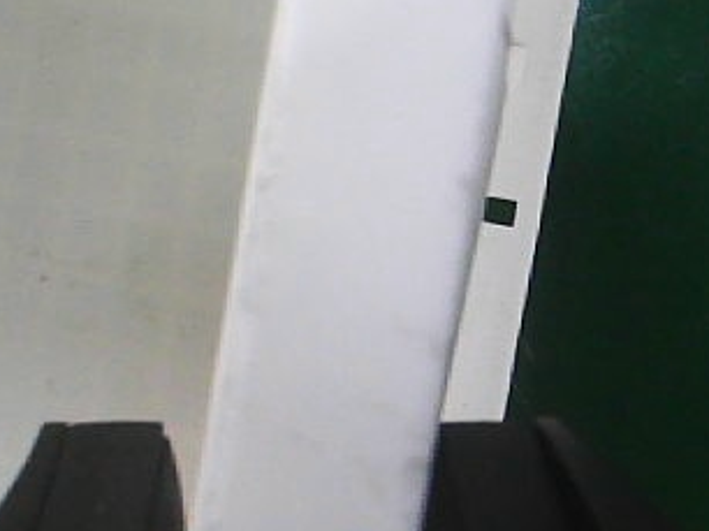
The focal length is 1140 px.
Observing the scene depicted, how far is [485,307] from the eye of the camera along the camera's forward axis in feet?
0.81

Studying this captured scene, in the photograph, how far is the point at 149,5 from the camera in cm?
30.9

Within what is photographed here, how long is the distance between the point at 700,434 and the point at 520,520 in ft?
0.80

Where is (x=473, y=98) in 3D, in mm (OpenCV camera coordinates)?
(8, -12, 81)

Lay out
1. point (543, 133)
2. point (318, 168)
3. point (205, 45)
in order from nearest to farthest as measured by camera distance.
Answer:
point (318, 168) < point (543, 133) < point (205, 45)

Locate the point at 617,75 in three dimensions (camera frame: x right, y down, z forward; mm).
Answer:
(75, -54, 329)

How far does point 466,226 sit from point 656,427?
0.864 feet

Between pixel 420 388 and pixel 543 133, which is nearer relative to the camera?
pixel 420 388

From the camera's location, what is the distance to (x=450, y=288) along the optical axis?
8.3cm

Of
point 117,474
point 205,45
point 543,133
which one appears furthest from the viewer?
point 205,45

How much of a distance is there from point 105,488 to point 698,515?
10.36 inches

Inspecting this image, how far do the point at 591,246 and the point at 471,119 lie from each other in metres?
0.26

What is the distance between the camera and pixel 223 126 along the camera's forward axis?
308 mm

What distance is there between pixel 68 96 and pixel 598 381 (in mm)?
169

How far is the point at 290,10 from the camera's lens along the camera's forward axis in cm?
8.1

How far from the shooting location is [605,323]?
12.98 inches

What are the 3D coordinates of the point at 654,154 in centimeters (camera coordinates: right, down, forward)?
(8.5, -3.2, 32.8)

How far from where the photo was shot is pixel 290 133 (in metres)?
0.08

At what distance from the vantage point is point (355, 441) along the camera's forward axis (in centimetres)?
8.3

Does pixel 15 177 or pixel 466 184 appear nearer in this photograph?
pixel 466 184

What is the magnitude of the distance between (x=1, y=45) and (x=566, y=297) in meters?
0.17

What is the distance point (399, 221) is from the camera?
8.2cm

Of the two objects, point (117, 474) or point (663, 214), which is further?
point (663, 214)
